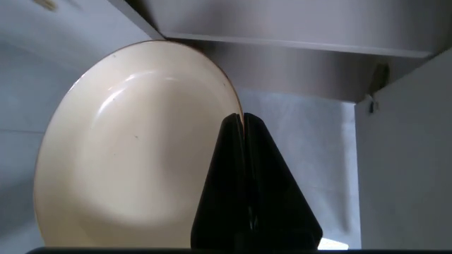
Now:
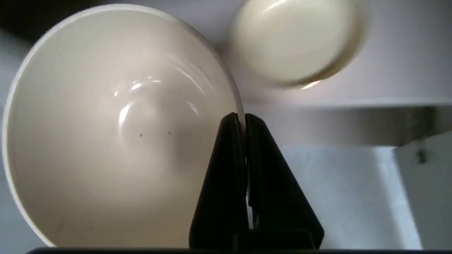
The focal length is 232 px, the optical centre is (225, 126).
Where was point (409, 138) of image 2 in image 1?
[365, 94]
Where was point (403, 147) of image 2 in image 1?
[360, 103]
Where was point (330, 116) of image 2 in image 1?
[310, 72]
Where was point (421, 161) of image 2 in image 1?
[370, 111]
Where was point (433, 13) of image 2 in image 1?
out of view
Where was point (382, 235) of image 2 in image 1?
[333, 176]
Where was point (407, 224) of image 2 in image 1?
[354, 169]
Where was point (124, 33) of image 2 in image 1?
out of view
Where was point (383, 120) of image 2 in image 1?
[353, 80]
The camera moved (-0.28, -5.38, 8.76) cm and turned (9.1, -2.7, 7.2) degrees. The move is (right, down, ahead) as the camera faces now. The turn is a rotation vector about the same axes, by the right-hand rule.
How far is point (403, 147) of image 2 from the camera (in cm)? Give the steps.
Same point in image 1: (360, 103)
Lens distortion: small
Corrected for the turn = (360, 103) rotated by (-9.1, 2.7, -7.2) degrees = (372, 122)
Parallax in x = 372 - 403 = -31 px
Pixels from centre = 372 - 225 = 147 px
Depth = (focal length * move right - pixels from centre * move ahead) / parallax = (232 * (-0.28) - 147 * 8.76) / (-31) = (-64.96 - 1287.72) / (-31) = -1352.68 / (-31) = 43.6 cm
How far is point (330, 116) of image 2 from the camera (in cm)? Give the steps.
Same point in image 1: (310, 72)
Lens distortion: small
Corrected for the turn = (310, 72) rotated by (-9.1, 2.7, -7.2) degrees = (315, 98)
Parallax in y = 98 - 116 = -18 px
Pixels from centre = 98 - 126 = -28 px
Depth = (focal length * move down - pixels from centre * move ahead) / parallax = (232 * (-5.38) - (-28) * 8.76) / (-18) = (-1248.16 - (-245.28)) / (-18) = -1002.88 / (-18) = 55.7 cm
